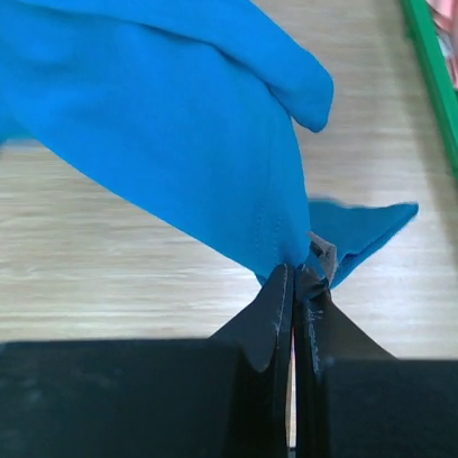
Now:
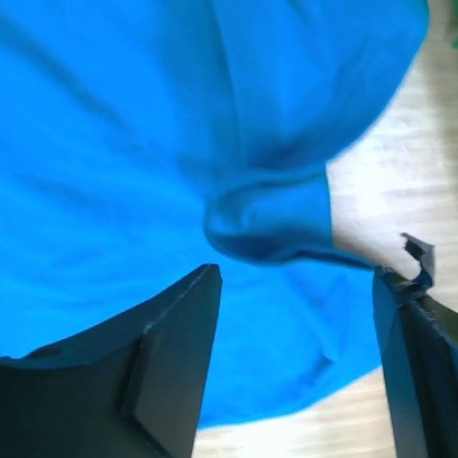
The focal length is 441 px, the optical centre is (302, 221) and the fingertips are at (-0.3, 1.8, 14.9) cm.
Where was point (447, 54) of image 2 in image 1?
[403, 48]
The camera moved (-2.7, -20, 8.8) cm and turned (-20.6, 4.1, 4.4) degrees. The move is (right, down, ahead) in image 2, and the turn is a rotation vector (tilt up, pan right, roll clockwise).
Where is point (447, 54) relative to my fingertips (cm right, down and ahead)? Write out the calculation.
Match in image 1: (403, 48)
Lens distortion: small
With the camera's turn undone = (403, 48) rotated by (20.6, -4.1, -4.4) degrees = (367, -180)
Disparity in y = -180 - 54 = -234 px
Pixels from centre = -180 - 221 = -401 px
Depth = (focal length × move down - pixels from centre × move ahead) / disparity = (441 × (-20) - (-401) × 8.8) / (-234) = (-8820 - (-3528.8)) / (-234) = -5291.2 / (-234) = 22.6 cm
Right of the camera ≈ 7.5 cm
Down from the camera ≈ -8.7 cm
From the fingertips = (right, down, depth) - fingertips = (7.5, -8.7, 22.6) - (-0.3, 1.8, 14.9) = (7.8, -10.5, 7.7) cm
Would the fingertips close on that exact spot? no
